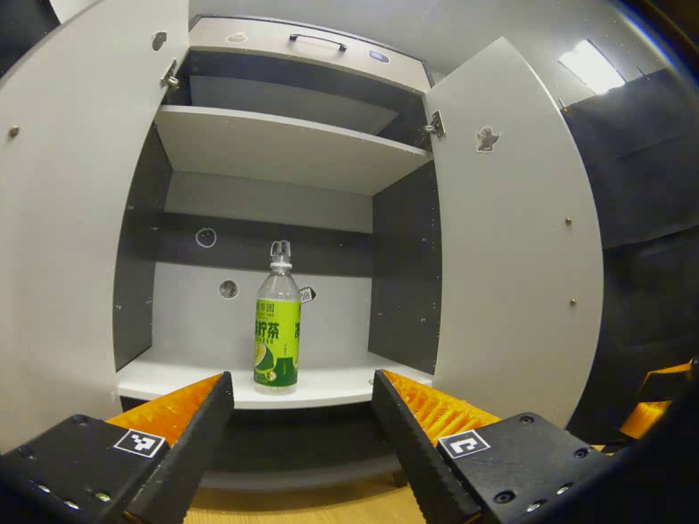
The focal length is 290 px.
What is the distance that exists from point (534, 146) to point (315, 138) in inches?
13.13

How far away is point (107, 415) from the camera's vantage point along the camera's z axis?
17.8 cm

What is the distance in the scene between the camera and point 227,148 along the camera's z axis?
1.437 ft

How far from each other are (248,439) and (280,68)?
827 millimetres

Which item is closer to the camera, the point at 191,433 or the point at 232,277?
the point at 191,433

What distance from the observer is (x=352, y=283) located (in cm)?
65.4

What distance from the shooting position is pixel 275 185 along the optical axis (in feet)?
1.924

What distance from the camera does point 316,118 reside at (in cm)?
57.4

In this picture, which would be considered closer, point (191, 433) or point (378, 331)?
point (191, 433)

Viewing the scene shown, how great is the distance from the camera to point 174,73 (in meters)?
0.285

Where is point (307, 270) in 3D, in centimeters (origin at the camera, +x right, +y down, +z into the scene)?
(-9.0, 2.1, 61.1)

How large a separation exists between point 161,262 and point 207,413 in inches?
19.69

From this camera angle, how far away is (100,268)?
20.4cm

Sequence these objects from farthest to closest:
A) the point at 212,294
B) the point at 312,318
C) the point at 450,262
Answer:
the point at 312,318, the point at 212,294, the point at 450,262

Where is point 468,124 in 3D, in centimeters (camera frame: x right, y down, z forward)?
(19.8, -24.0, 37.8)

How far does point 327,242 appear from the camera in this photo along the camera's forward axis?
24.78 inches

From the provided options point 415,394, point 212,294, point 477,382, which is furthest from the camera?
point 212,294

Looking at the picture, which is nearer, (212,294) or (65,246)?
(65,246)

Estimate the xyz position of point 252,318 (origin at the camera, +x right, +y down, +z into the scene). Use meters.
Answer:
(-0.198, 0.137, 0.561)

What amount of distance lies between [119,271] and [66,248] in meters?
0.169

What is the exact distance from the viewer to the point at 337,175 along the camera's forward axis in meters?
0.566

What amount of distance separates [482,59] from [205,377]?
0.735 metres

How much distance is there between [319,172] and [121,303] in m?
0.453
